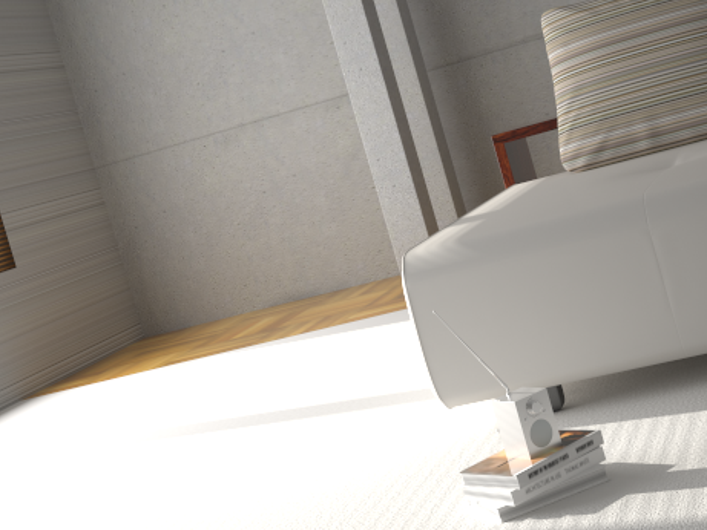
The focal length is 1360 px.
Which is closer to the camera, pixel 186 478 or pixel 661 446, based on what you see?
pixel 661 446

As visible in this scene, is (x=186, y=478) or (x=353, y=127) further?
(x=353, y=127)

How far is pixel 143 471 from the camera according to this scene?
14.8 ft

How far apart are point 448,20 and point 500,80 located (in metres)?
0.45

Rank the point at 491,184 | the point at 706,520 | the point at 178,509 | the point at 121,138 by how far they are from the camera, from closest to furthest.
the point at 706,520 < the point at 178,509 < the point at 491,184 < the point at 121,138

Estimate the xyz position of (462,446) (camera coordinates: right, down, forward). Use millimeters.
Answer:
(288, 476, 3596)

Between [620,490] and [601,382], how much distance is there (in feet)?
3.32

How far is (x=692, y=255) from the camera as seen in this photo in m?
3.37

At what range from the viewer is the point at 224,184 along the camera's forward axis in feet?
26.7

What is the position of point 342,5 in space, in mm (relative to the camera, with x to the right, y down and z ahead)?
(-54, -1297, 6703)

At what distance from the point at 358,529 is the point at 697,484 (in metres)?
0.81

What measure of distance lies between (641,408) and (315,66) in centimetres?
473

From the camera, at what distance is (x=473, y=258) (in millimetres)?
3570

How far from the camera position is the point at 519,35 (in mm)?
7399

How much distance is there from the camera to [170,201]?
27.1 feet

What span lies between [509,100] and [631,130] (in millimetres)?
2914

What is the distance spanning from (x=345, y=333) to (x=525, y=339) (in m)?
2.71

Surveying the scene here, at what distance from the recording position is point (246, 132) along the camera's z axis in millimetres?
8031

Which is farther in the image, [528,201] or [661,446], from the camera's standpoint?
[528,201]

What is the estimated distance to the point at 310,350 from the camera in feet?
19.8

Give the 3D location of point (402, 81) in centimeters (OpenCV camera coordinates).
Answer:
(27, -99, 729)

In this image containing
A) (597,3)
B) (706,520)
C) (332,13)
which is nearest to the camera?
(706,520)

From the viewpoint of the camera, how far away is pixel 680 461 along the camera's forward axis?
115 inches
